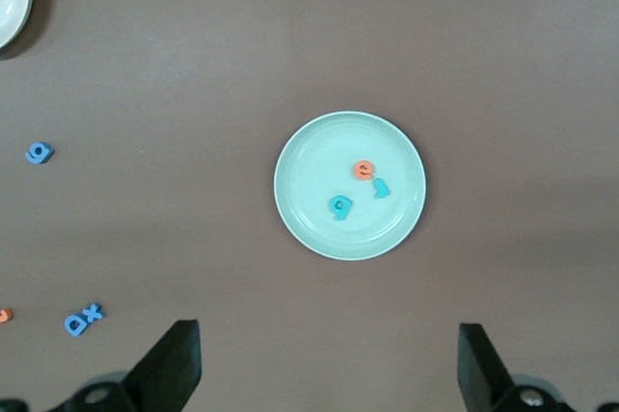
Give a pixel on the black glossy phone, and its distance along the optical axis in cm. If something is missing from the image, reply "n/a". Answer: n/a
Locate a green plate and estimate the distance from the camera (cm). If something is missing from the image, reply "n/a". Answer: (382, 228), 60cm
